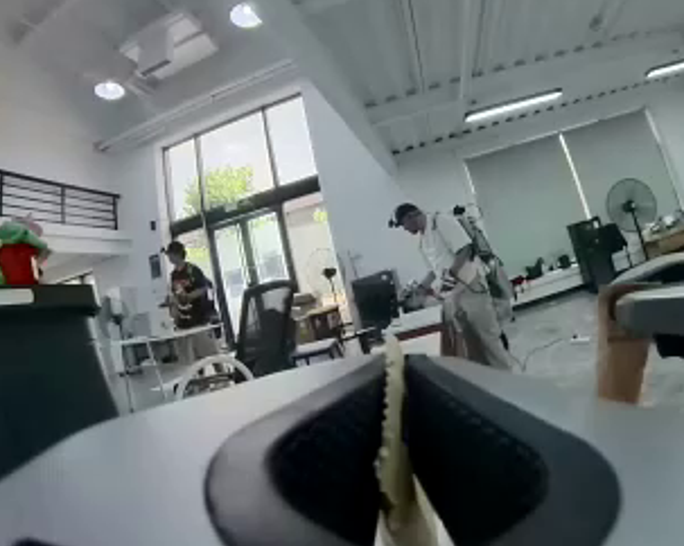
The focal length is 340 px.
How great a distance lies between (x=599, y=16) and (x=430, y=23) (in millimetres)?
1844

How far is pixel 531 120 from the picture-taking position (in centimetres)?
457.6

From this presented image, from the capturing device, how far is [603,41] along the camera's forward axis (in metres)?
2.521

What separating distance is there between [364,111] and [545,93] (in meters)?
2.087

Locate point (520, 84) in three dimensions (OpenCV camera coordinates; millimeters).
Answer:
(1979, -2054, 3054)

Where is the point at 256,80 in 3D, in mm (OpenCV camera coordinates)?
(-1672, -3429, 5518)

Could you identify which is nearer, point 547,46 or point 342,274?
point 547,46

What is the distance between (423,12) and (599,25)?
2067 millimetres

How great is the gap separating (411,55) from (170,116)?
5.491 m

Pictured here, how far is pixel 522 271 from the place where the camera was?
16.202ft

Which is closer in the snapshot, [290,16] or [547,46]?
[290,16]

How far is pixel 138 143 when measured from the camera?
6772 millimetres

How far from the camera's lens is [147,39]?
4490 millimetres

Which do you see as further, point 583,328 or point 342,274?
point 342,274

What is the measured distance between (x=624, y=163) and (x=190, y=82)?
26.372 feet

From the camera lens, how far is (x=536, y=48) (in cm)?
256.5

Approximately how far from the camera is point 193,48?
5.019m

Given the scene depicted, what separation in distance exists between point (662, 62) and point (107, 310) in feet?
35.126

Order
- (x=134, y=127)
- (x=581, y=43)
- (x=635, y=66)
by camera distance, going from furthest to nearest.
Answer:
(x=134, y=127) → (x=635, y=66) → (x=581, y=43)

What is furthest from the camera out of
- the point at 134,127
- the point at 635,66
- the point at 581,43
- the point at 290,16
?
the point at 134,127

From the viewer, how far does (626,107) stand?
405.1cm

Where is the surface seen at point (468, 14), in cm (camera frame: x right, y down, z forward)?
(86.0, -179.4, 182.1)

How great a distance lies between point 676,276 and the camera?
201 millimetres
